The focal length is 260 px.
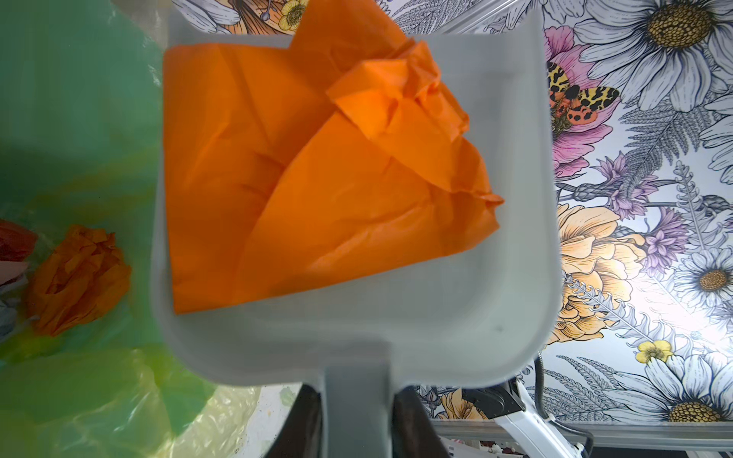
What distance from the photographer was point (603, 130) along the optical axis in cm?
56.7

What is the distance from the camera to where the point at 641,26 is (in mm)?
503

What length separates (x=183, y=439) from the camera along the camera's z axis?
0.392 ft

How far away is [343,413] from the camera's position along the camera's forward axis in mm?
73

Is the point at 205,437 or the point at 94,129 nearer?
the point at 205,437

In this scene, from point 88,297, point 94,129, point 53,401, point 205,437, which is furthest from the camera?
point 88,297

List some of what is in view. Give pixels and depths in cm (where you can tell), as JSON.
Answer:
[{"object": "bin liner", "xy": [59, 118], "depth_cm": 18.8}, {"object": "large orange paper scrap", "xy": [317, 178]}, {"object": "crumpled orange scrap", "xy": [79, 278], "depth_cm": 23.6}, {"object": "grey dustpan", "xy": [436, 317]}]

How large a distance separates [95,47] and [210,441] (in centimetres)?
22.2

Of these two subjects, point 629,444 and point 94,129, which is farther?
point 629,444

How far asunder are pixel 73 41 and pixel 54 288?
0.196 metres

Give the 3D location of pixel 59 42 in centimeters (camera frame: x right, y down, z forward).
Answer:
(-17.5, -9.8, 15.1)

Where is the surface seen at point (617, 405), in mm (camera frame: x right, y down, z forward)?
(666, 443, 660)

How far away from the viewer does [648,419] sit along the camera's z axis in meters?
0.639

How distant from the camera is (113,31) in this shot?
5.96 inches

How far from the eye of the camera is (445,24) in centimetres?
59.4

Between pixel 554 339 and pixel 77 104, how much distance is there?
963 mm

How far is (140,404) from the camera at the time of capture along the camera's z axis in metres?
0.112

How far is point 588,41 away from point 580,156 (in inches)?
8.77
